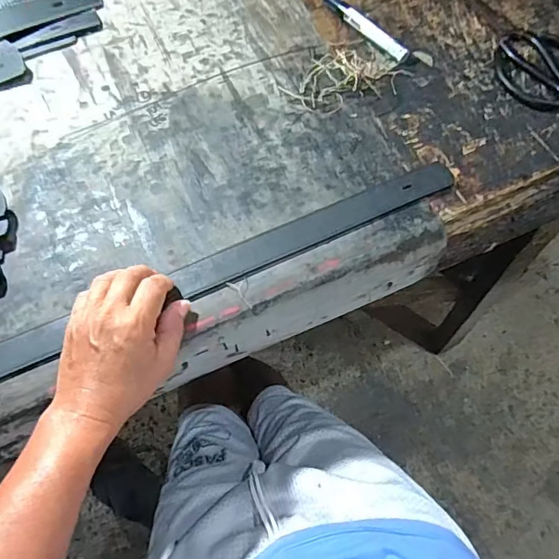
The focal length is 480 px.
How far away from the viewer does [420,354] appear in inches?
47.50

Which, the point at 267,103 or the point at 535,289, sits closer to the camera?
the point at 267,103

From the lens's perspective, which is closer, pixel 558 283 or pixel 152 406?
pixel 152 406

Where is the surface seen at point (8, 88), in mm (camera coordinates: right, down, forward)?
(-305, -215, 541)

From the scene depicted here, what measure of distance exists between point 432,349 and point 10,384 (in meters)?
1.02

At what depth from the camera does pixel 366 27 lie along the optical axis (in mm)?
573

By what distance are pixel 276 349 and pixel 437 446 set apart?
17.32 inches

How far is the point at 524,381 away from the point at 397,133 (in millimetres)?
922

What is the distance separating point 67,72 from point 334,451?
528 mm

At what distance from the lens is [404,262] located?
47.7 cm

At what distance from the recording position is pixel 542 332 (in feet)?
4.09

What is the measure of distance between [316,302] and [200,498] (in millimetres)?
251

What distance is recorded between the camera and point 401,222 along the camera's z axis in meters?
0.47

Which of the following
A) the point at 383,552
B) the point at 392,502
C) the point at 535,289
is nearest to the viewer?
the point at 383,552

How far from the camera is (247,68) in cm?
56.1

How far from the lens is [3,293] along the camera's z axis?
0.44 metres

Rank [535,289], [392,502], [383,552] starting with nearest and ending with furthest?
[383,552] < [392,502] < [535,289]

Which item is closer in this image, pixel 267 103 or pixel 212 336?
pixel 212 336

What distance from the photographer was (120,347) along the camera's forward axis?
0.36m

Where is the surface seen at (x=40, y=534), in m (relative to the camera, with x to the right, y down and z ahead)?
(-0.152, 0.162, 0.300)

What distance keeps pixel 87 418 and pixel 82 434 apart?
11 millimetres

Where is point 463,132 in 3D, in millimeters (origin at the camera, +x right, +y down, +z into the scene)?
(198, -158, 524)

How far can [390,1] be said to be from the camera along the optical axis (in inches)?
24.03
